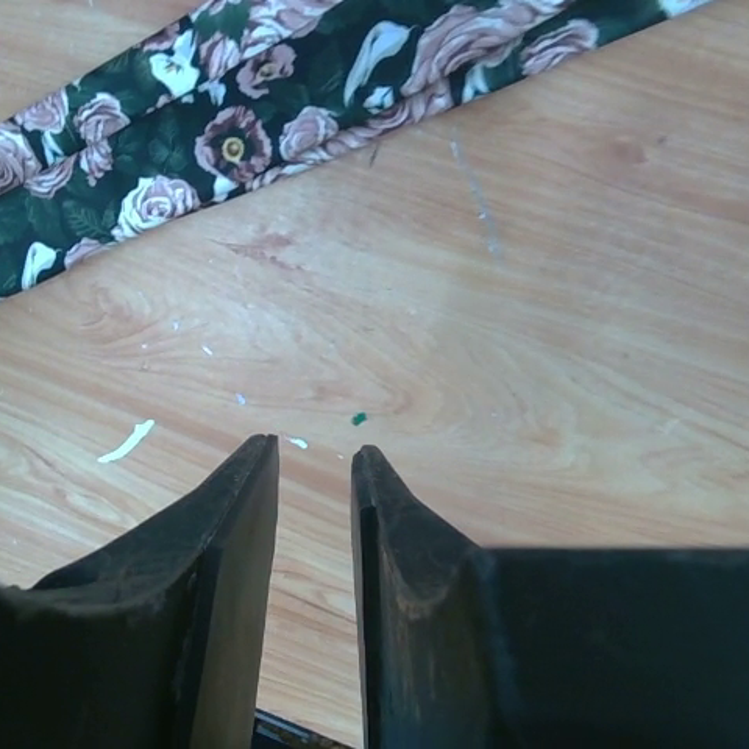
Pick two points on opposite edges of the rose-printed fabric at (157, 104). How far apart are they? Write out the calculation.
Physical span: about 5.2 cm
Edges: (133, 47), (201, 207)
Span in pixels = sqrt((201 - 133)^2 + (207 - 47)^2) = 174 px
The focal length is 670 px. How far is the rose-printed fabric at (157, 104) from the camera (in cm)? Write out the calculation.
Depth = focal length * physical span / span in pixels = 670 * 5.2 / 174 = 20.0 cm
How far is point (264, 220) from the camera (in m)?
0.217
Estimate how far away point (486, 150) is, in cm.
19.3
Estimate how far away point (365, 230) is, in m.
0.210
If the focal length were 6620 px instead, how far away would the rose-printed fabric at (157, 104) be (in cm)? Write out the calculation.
Depth = focal length * physical span / span in pixels = 6620 * 5.2 / 174 = 197.8 cm
